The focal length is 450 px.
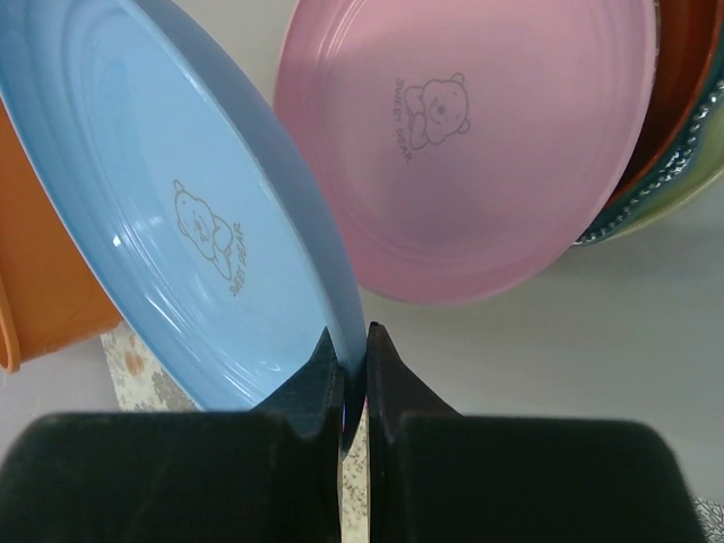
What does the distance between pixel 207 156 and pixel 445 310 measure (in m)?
0.218

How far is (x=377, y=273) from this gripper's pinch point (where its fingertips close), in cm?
9.9

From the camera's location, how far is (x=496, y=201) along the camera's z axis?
212 mm

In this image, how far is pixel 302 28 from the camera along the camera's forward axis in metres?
0.252

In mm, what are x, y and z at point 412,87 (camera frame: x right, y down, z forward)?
(26, -99, 233)

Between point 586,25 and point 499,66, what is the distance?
3.8 cm

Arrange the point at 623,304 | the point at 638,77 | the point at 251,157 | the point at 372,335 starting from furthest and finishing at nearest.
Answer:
the point at 623,304 > the point at 638,77 > the point at 372,335 > the point at 251,157

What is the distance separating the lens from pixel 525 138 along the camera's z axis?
199 millimetres

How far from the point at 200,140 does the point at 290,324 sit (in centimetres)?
7.1

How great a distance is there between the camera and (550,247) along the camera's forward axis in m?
0.185

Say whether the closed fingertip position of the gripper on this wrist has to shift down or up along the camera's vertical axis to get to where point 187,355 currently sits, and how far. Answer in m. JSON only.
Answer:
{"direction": "down", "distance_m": 0.020}

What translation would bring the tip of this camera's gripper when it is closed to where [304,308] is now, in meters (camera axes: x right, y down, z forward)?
(-0.018, -0.008, 0.004)

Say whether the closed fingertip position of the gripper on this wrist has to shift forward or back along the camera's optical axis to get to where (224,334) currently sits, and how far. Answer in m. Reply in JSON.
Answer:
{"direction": "forward", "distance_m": 0.054}

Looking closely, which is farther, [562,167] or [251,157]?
[562,167]

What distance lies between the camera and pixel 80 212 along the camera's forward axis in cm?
20.9

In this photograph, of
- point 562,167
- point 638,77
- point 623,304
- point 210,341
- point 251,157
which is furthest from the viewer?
point 623,304

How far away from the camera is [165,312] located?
0.220 meters

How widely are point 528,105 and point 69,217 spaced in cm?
21.8

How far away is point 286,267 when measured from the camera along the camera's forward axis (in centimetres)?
14.9

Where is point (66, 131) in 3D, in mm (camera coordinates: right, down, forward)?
(-125, -61, 186)

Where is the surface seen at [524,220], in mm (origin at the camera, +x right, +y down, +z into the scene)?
(73, -26, 200)

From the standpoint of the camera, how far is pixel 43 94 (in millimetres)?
173

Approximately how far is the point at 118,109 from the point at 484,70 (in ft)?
0.516

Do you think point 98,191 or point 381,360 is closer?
point 381,360

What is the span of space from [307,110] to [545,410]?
0.243 meters

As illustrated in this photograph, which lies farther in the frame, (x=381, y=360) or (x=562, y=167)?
(x=562, y=167)

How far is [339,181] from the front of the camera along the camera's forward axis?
26.5cm
